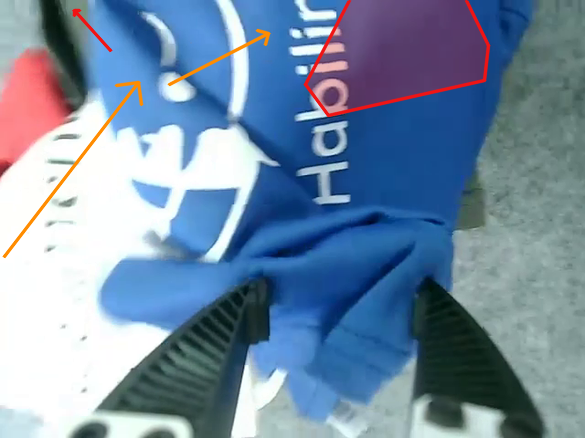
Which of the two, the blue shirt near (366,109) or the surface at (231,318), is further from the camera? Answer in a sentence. Out of the blue shirt near (366,109) and the surface at (231,318), the one further from the camera is the blue shirt near (366,109).
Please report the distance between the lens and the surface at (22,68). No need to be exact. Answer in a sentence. From the viewpoint of this photo, the surface at (22,68) is 7 in away.
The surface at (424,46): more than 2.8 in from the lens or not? Yes.
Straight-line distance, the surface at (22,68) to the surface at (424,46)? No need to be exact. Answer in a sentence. A straight line from the surface at (22,68) to the surface at (424,46) would be 7 in long.
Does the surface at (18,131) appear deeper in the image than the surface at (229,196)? Yes.
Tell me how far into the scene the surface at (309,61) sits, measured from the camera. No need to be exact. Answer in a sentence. The picture puts the surface at (309,61) at a depth of 6 in.
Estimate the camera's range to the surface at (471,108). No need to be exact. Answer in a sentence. The surface at (471,108) has a depth from the camera of 6 in.
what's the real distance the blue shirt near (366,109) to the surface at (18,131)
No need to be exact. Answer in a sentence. A straight line from the blue shirt near (366,109) to the surface at (18,131) would be 6 in long.
